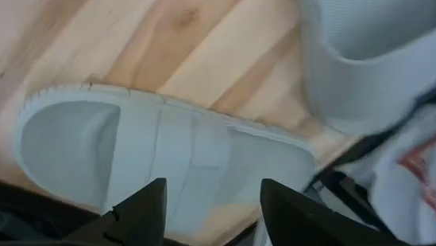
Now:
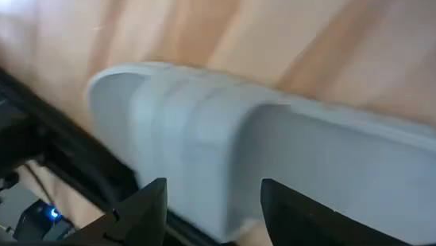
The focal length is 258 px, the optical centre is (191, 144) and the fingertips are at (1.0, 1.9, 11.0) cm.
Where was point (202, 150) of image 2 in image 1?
[202, 172]
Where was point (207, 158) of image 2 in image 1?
[207, 177]
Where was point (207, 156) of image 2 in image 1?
[207, 176]
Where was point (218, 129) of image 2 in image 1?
[213, 153]
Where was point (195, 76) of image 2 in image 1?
[165, 104]
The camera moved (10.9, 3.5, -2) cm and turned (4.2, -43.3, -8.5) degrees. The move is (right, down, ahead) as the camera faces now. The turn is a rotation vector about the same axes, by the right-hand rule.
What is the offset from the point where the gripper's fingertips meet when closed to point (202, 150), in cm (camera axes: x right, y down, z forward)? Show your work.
In image 1: (202, 172)
Lens distortion: small
Without the rotation = (202, 172) rotated by (-4.2, 43.3, 8.5) degrees = (447, 230)
Disparity in x = 447 − 202 = 245 px
Pixels from centre = 447 − 191 = 256 px
Depth = (focal length × move right − pixels from centre × move ahead) ÷ disparity = (258 × 10.9 − 256 × (-2)) ÷ 245 = (2812.2 − (-512)) ÷ 245 = 3324.2 ÷ 245 = 13.6 cm
Right of the camera = (x − centre x) × depth ÷ focal length = (202 − 191) × 13.6 ÷ 258 = 0.6 cm
Down from the camera = (y − centre y) × depth ÷ focal length = (150 − 144) × 13.6 ÷ 258 = 0.3 cm
Offset = (right, down, depth) − fingertips = (0.6, 0.3, 13.6) − (1.0, 1.9, 11.0) = (-0.4, -1.6, 2.6) cm
If I closed now, would that point be between the fingertips? no
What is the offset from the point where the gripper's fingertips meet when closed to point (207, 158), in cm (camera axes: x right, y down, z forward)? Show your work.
In image 1: (207, 177)
Lens distortion: small
Without the rotation = (207, 177) rotated by (-4.2, 43.3, 8.5) degrees = (457, 240)
Disparity in x = 457 − 207 = 250 px
Pixels from centre = 457 − 191 = 266 px
Depth = (focal length × move right − pixels from centre × move ahead) ÷ disparity = (258 × 10.9 − 266 × (-2)) ÷ 250 = (2812.2 − (-532)) ÷ 250 = 3344.2 ÷ 250 = 13.4 cm
Right of the camera = (x − centre x) × depth ÷ focal length = (207 − 191) × 13.4 ÷ 258 = 0.8 cm
Down from the camera = (y − centre y) × depth ÷ focal length = (158 − 144) × 13.4 ÷ 258 = 0.7 cm
Offset = (right, down, depth) − fingertips = (0.8, 0.7, 13.4) − (1.0, 1.9, 11.0) = (-0.2, -1.2, 2.4) cm
If I closed now, would that point be between the fingertips? no
